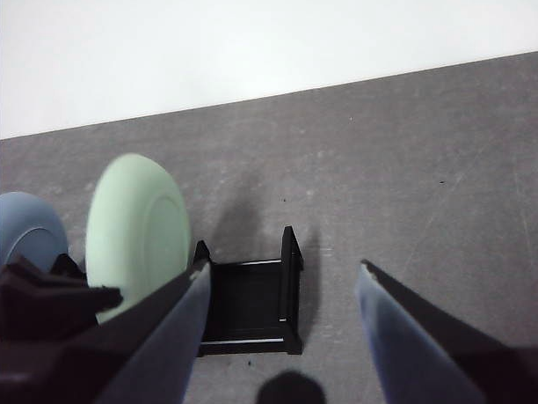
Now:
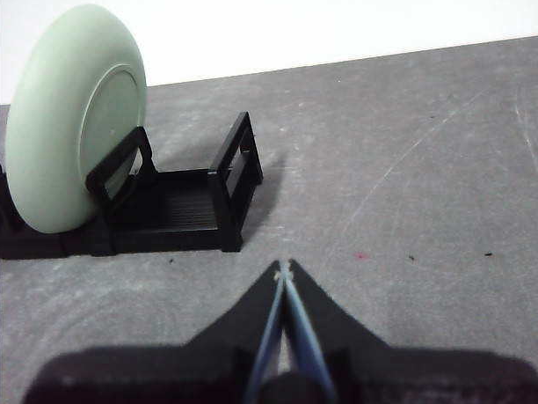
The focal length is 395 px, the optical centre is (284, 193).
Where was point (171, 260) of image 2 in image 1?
[249, 363]
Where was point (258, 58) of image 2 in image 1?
[267, 83]
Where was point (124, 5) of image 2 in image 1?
[130, 44]
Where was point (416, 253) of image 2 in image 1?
hidden
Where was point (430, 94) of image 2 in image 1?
[438, 147]
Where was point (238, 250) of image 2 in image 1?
[300, 353]
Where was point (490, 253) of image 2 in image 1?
hidden
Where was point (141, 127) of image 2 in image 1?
[201, 240]
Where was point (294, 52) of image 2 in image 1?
[302, 76]
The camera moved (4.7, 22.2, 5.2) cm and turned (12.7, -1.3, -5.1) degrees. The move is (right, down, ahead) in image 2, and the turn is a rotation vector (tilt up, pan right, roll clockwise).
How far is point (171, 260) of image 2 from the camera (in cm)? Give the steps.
In image 1: (249, 363)
Lens distortion: small
With the camera's turn undone = (249, 363) rotated by (-12.7, 1.3, 5.1) degrees = (233, 475)
Disparity in y = 475 - 260 = 215 px
Pixels from centre = 475 - 193 = 282 px
Depth = (focal length × move down - pixels from centre × move ahead) / disparity = (395 × 22.2 - 282 × 5.2) / 215 = (8769 - 1466.4) / 215 = 7302.6 / 215 = 34.0 cm
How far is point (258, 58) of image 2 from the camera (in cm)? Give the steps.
In image 1: (267, 83)
Lens distortion: small
With the camera's turn undone = (267, 83) rotated by (-12.7, 1.3, 5.1) degrees = (282, 173)
Disparity in y = 173 - 58 = 115 px
Pixels from centre = 173 - 193 = -20 px
Depth = (focal length × move down - pixels from centre × move ahead) / disparity = (395 × 22.2 - (-20) × 5.2) / 115 = (8769 - (-104)) / 115 = 8873 / 115 = 77.2 cm
